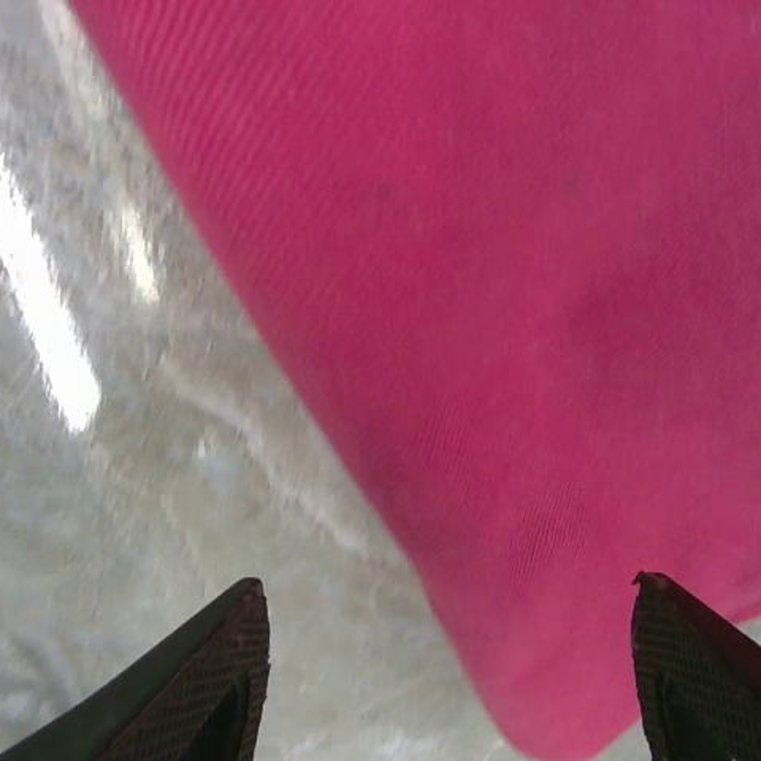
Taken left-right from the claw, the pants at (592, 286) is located 3.0 centimeters to the right.
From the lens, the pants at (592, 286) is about 13.2 centimeters away.
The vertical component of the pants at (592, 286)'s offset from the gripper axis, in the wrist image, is 3.4 centimeters up.
